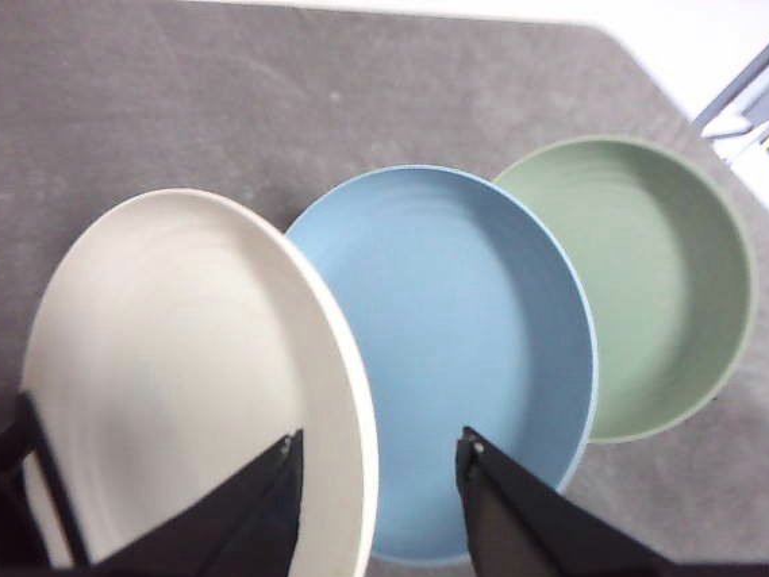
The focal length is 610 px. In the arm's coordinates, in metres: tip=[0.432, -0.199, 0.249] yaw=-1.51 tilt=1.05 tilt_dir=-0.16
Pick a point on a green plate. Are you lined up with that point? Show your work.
Green plate: pixel (642, 299)
Going straight down, the gripper lands: below the image
Gap right in the image ≈ 0.226 m
Gap up in the image ≈ 0.199 m
Image right, in the arm's axes = (cos(yaw), sin(yaw)) = (cos(-1.51), sin(-1.51)) = (0.061, -0.998)
Image up, in the arm's axes = (-sin(yaw), cos(yaw)) = (0.998, 0.061)
Move = gap right × image right + gap up × image up = 0.226 × (0.061, -0.998) + 0.199 × (0.998, 0.061) = (0.212, -0.213) m
New position = tip + move = (0.432, -0.199) + (0.212, -0.213) = (0.644, -0.412) m
Distance to move = √(0.212² + (-0.213)²) = 0.301 m
Lined up (within 0.02 m)? 0.301 ≥ 0.02, so no
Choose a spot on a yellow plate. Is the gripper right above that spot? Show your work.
Yellow plate: pixel (184, 392)
Going straight down, the gripper lands: below the image
Gap right in the image ≈ -0.042 m
Gap up in the image ≈ 0.078 m
Image right, in the arm's axes = (cos(yaw), sin(yaw)) = (cos(-1.51), sin(-1.51)) = (0.061, -0.998)
Image up, in the arm's axes = (-sin(yaw), cos(yaw)) = (0.998, 0.061)
Move = gap right × image right + gap up × image up = -0.042 × (0.061, -0.998) + 0.078 × (0.998, 0.061) = (0.075, 0.047) m
New position = tip + move = (0.432, -0.199) + (0.075, 0.047) = (0.507, -0.152) m
Distance to move = √(0.075² + 0.047²) = 0.089 m
Lined up (within 0.02 m)? 0.089 ≥ 0.02, so no
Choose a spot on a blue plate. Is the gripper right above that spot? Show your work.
Blue plate: pixel (460, 326)
Going straight down, the gripper lands: below the image
Gap right in the image ≈ 0.084 m
Gap up in the image ≈ 0.133 m
Image right, in the arm's axes = (cos(yaw), sin(yaw)) = (cos(-1.51), sin(-1.51)) = (0.061, -0.998)
Image up, in the arm's axes = (-sin(yaw), cos(yaw)) = (0.998, 0.061)
Move = gap right × image right + gap up × image up = 0.084 × (0.061, -0.998) + 0.133 × (0.998, 0.061) = (0.138, -0.076) m
New position = tip + move = (0.432, -0.199) + (0.138, -0.076) = (0.570, -0.275) m
Distance to move = √(0.138² + (-0.076)²) = 0.158 m
Lined up (within 0.02 m)? 0.158 ≥ 0.02, so no
